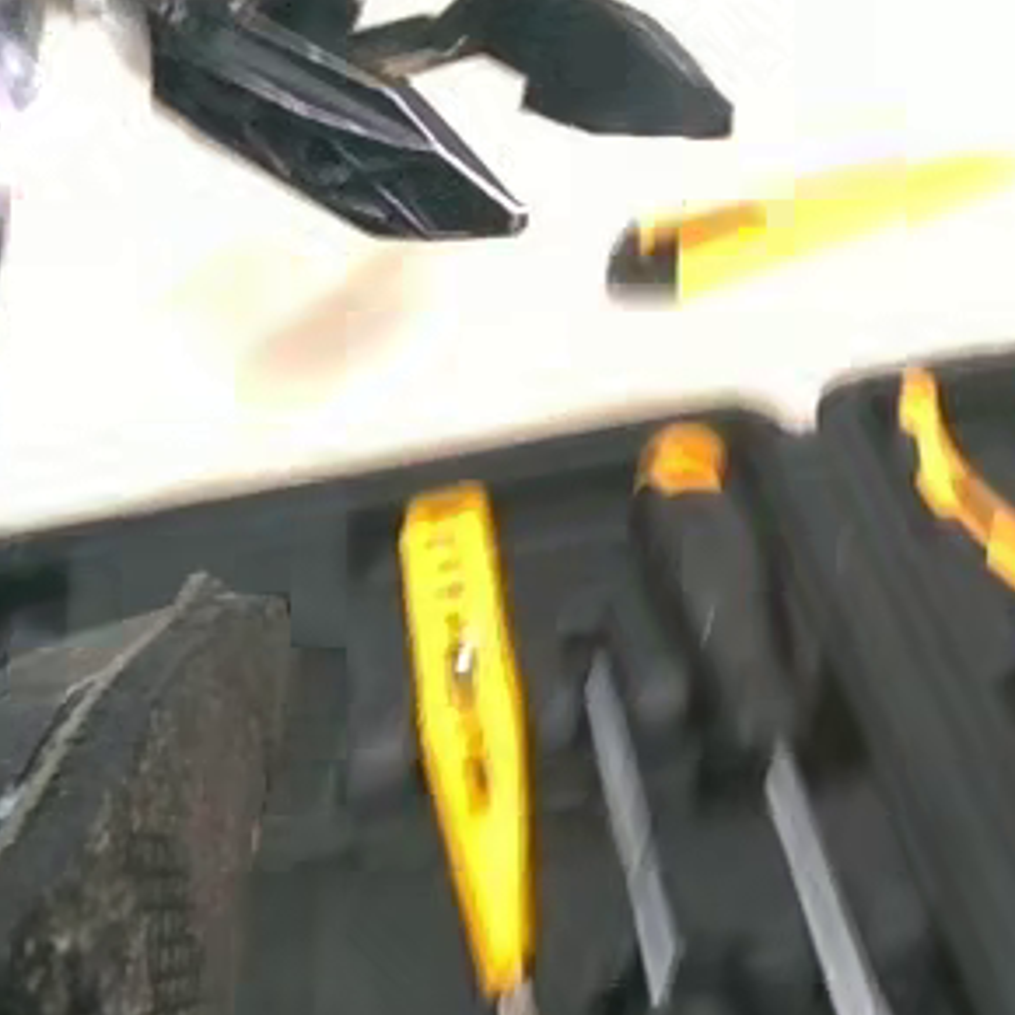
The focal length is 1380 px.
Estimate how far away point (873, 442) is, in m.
0.296
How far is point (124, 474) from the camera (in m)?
0.344
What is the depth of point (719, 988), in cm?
21.4
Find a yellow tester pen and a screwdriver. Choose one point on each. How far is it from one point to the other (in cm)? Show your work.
Yellow tester pen: pixel (453, 582), depth ≈ 28.1 cm
Screwdriver: pixel (701, 547), depth ≈ 27.7 cm
Offset across the image ≈ 5.1 cm
Depth offset = 28.1 - 27.7 = 0.4 cm
Straight-line distance = √(offset across the image² + depth offset²) = √(5.1² + 0.4²) = 5.1 cm
